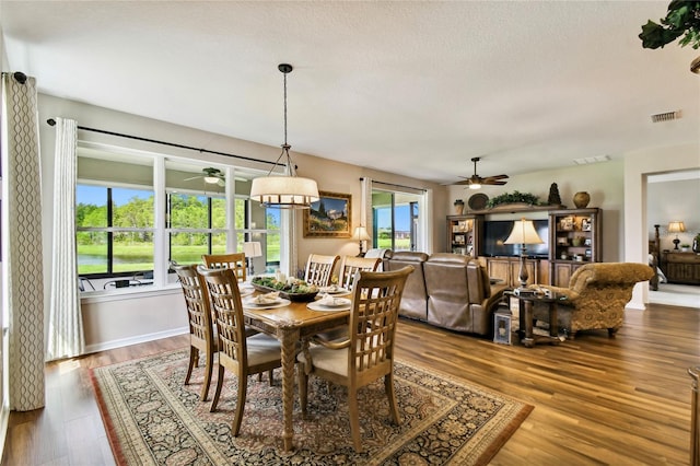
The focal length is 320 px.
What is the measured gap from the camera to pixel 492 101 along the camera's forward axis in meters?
3.36

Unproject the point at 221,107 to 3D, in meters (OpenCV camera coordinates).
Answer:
(-1.41, -1.37, 3.55)

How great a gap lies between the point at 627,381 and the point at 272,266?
441cm

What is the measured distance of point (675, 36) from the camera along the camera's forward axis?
1111mm

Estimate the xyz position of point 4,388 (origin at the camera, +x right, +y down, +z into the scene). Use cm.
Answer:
(-238, 108, 224)

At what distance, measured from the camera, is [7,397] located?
7.43 feet

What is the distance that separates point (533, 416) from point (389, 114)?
10.3ft

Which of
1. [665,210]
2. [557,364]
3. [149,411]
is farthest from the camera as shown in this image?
[665,210]

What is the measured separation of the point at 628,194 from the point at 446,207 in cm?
387

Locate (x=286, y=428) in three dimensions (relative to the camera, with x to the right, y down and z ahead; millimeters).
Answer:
(-373, 1138, 1892)

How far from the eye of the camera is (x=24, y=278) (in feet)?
7.75

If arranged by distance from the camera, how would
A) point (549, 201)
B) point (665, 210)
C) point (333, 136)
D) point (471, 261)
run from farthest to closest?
1. point (665, 210)
2. point (549, 201)
3. point (333, 136)
4. point (471, 261)

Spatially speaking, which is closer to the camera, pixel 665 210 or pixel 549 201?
pixel 549 201

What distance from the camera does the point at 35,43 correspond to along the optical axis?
7.77 feet

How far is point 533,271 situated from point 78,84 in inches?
300

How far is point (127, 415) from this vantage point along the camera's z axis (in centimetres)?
225

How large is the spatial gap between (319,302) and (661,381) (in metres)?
2.98

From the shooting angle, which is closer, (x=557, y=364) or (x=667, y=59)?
(x=667, y=59)

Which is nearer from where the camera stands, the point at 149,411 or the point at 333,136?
the point at 149,411

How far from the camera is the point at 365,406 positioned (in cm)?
238

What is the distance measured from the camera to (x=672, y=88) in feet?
9.97

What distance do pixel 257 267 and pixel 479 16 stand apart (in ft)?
13.8

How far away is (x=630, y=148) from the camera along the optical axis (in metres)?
5.16
